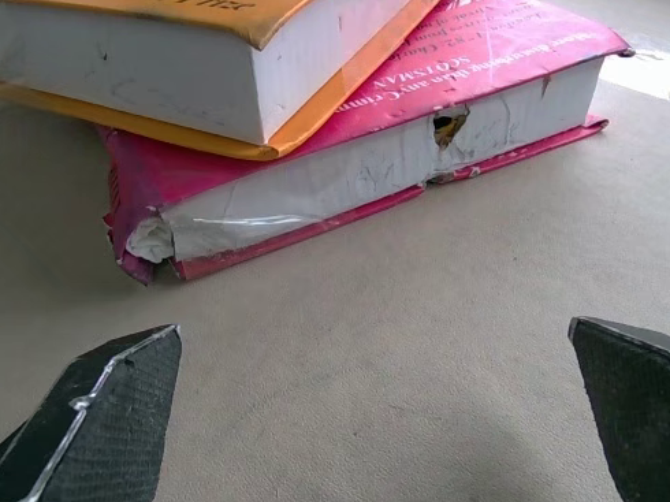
At which pixel can you see a pink book, and how far away, in metres?
(361, 156), 0.148 meters

